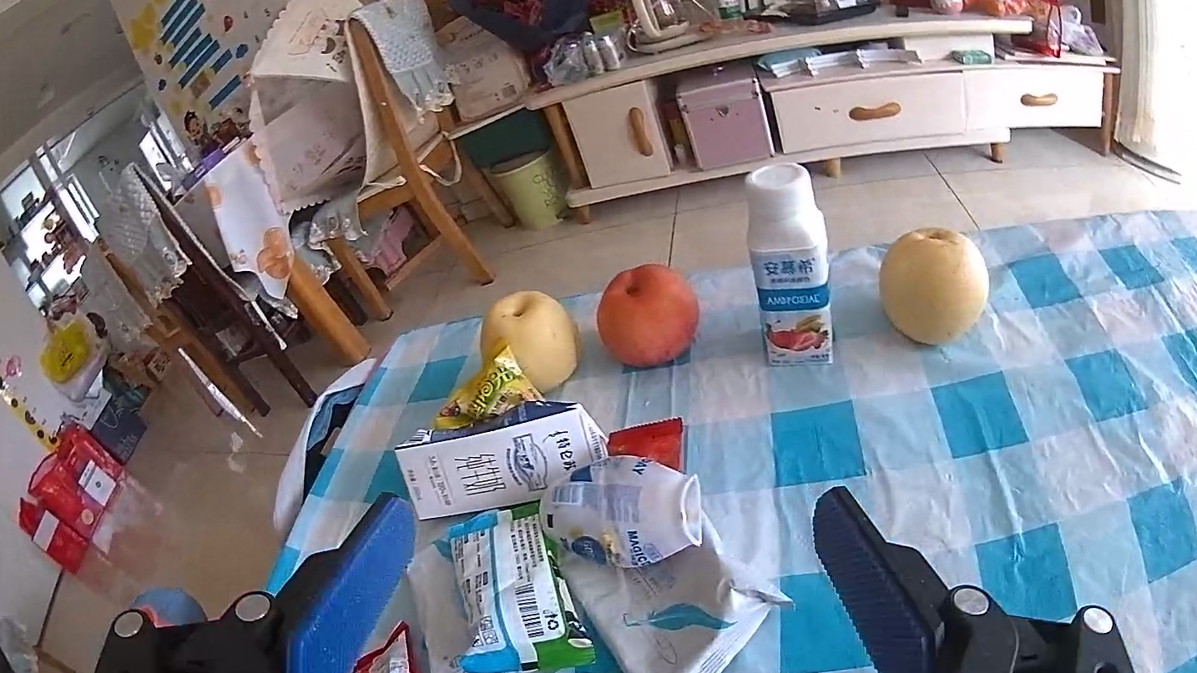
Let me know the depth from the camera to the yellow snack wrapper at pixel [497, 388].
34.8 centimetres
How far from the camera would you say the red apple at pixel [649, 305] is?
36.2 centimetres
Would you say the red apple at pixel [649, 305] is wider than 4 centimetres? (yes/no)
yes
